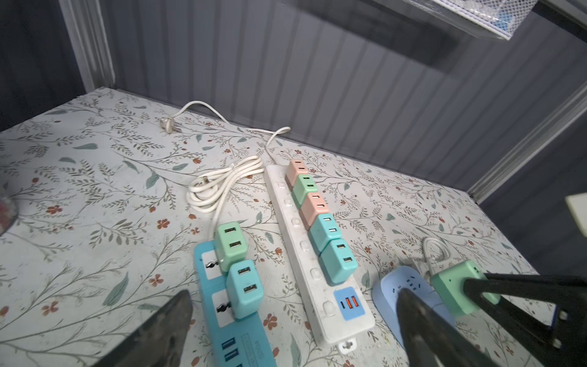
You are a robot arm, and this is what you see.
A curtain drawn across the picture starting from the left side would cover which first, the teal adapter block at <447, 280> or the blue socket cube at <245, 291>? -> the blue socket cube
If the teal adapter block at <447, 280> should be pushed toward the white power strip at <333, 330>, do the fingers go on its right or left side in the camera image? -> right
